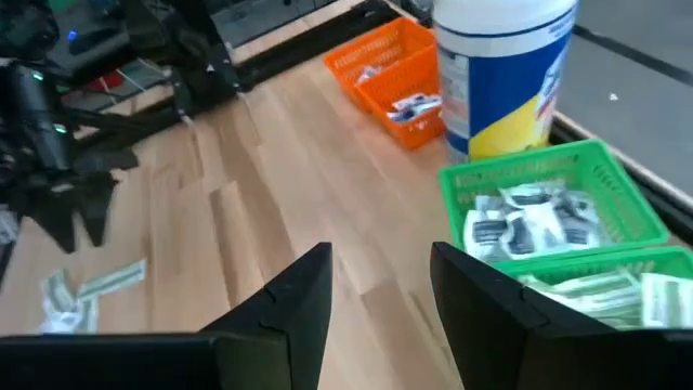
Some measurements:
whats the distance gripper tips -> the white packet at x=484, y=223
I need it in centimetres. Digits only. 23.1
